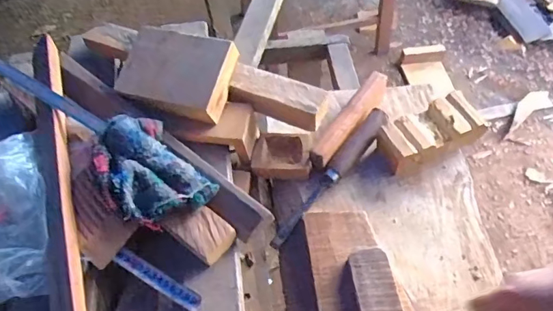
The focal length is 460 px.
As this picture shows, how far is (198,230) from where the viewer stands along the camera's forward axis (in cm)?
55.5

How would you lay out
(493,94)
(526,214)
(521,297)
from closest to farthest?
(521,297), (526,214), (493,94)

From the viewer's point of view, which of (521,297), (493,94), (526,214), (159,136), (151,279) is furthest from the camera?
(493,94)

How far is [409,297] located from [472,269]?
0.095 m

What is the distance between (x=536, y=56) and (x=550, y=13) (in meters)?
0.219

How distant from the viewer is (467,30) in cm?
184.9

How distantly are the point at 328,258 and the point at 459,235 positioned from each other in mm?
184

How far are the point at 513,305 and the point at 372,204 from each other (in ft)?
0.737

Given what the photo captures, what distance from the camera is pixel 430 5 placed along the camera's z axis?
200.4cm

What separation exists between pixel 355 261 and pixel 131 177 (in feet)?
0.945

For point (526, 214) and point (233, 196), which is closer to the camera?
point (233, 196)

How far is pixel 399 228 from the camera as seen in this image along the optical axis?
63.0cm

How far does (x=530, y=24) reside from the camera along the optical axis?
1.833m

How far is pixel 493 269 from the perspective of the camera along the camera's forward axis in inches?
23.25

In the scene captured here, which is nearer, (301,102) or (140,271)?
(140,271)

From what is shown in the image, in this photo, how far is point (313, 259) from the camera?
596mm

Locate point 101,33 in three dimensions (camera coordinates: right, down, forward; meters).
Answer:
(-0.287, -0.201, 0.755)

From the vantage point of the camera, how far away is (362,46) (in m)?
1.833

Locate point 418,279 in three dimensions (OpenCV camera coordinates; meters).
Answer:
(0.180, 0.159, 0.587)

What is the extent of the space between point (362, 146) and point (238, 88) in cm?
19.9

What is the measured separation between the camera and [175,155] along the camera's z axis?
58.2 cm

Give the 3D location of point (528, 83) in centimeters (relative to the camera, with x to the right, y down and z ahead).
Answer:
(92.3, -26.4, 169.1)

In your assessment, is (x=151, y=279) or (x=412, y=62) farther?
(x=412, y=62)
